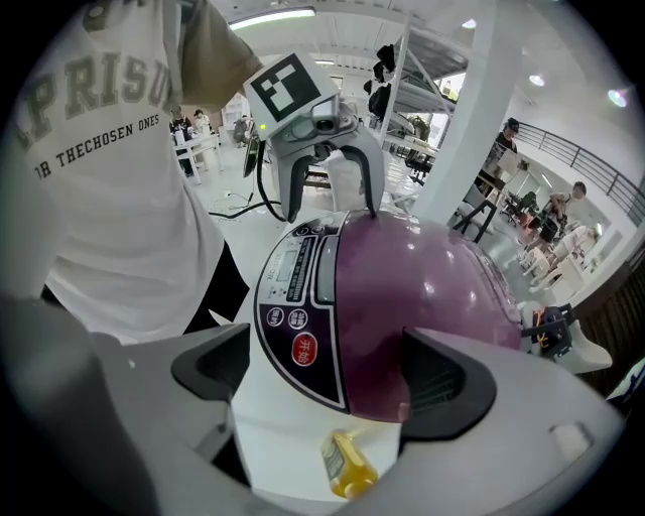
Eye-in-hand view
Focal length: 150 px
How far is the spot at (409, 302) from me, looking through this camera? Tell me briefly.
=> The range from the camera to the spot at (409, 302) is 10.9cm.
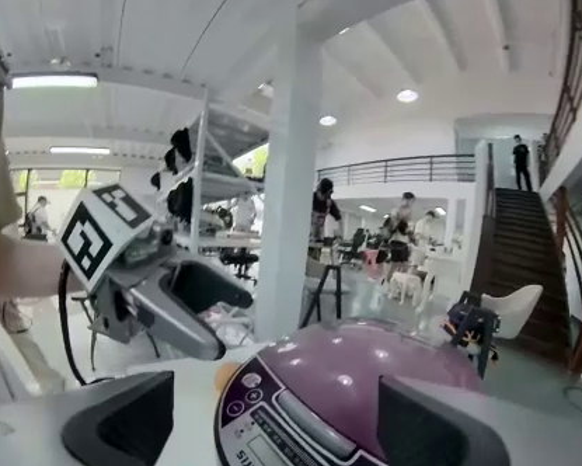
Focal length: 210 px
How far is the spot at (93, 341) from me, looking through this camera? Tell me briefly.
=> The range from the camera to the spot at (93, 341) is 103.2cm.
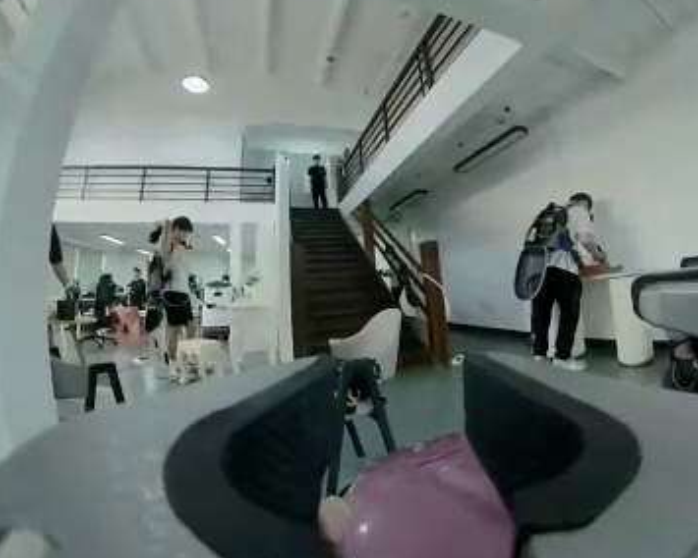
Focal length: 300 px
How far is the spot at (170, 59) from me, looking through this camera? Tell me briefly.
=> The range from the camera to the spot at (170, 59) is 421.4cm.
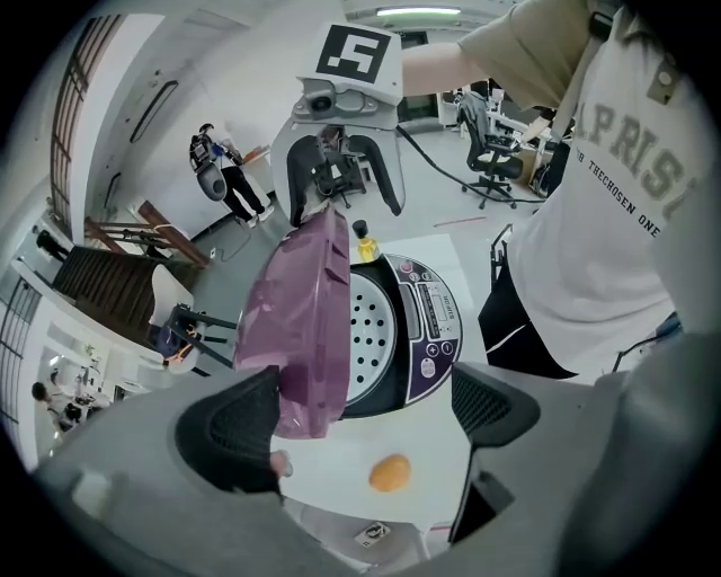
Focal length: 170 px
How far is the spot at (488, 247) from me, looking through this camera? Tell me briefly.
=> The range from the camera to the spot at (488, 247) is 128.2cm.
